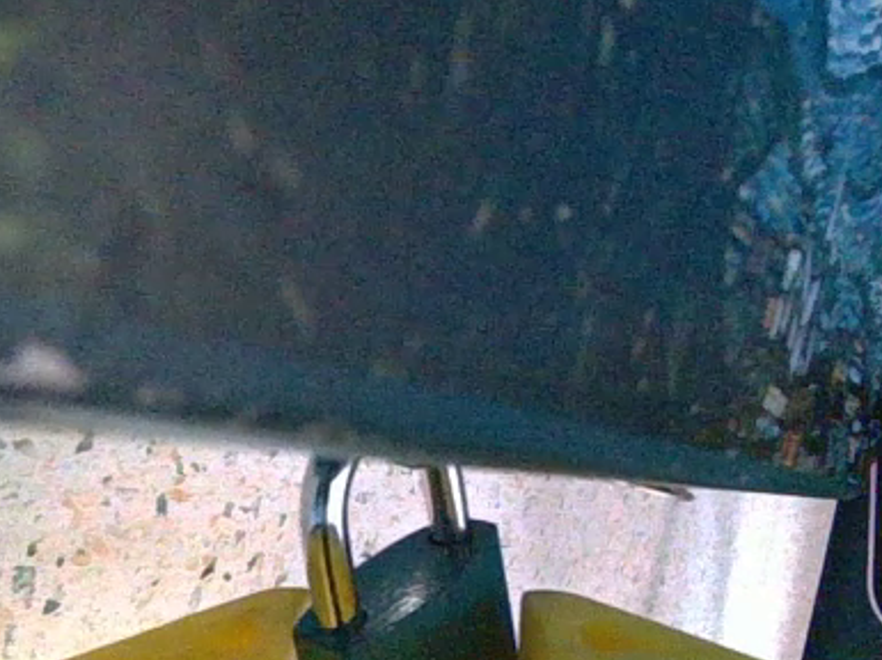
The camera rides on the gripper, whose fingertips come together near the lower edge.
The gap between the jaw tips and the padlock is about 1.5 cm.
